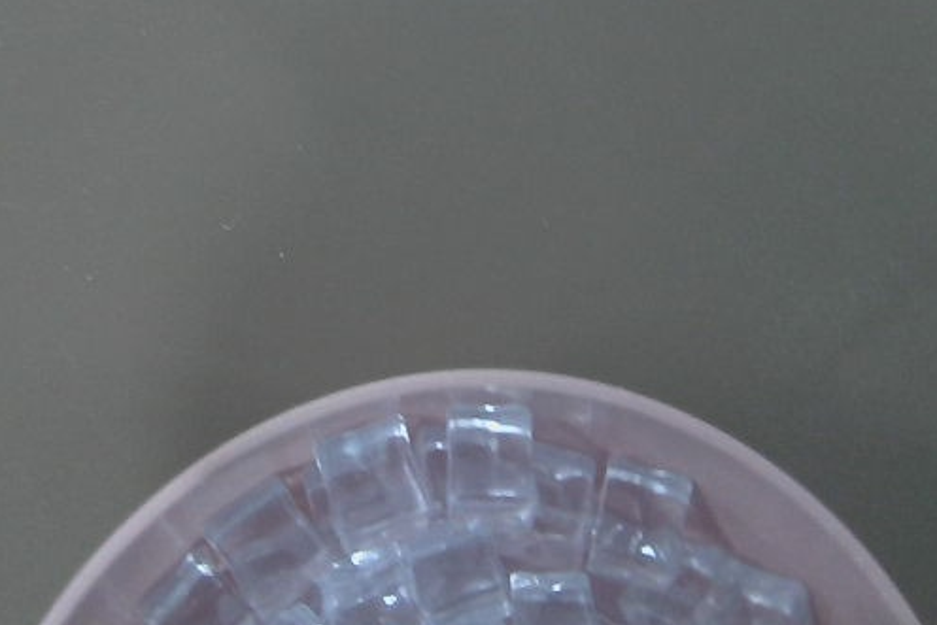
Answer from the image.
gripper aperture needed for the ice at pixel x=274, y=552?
0.8 inches
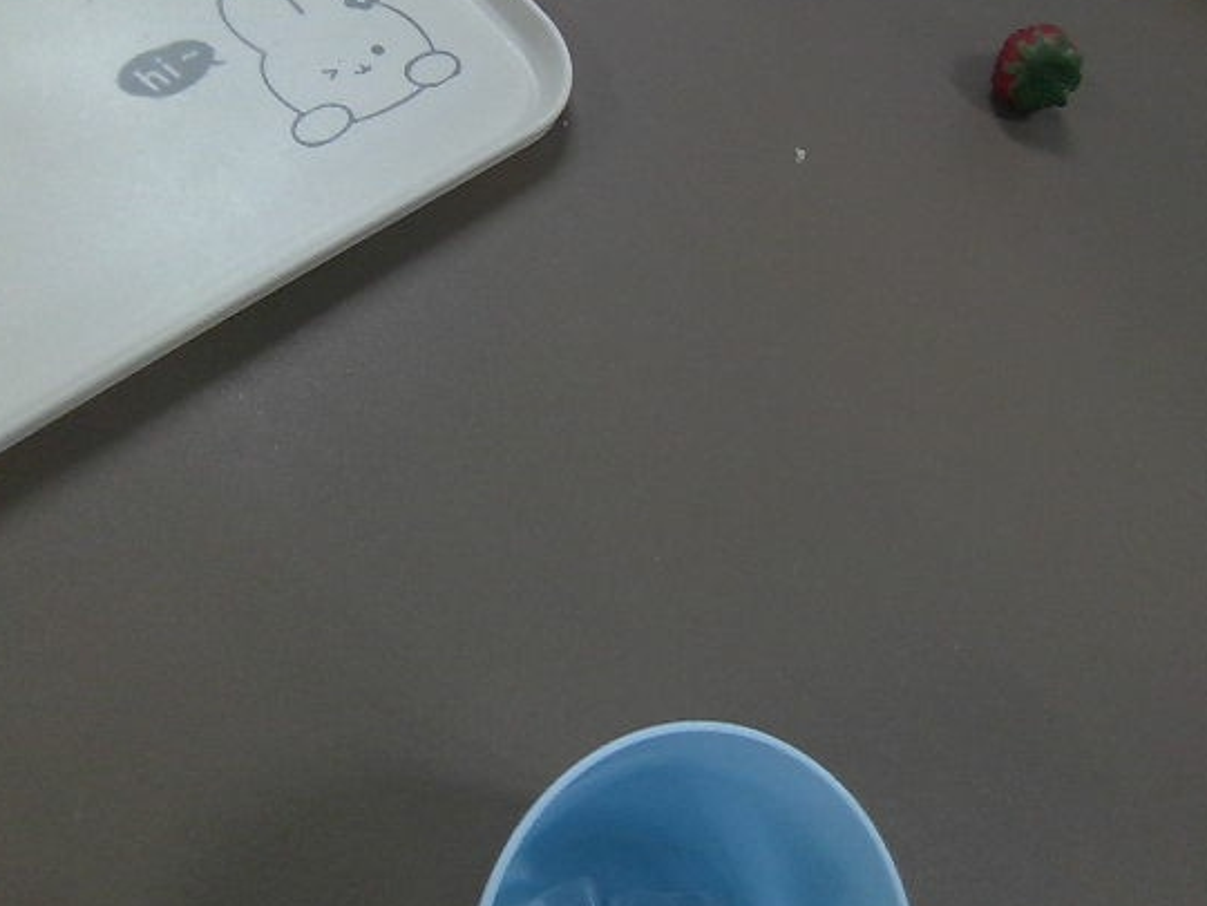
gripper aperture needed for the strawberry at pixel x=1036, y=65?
1.2 inches
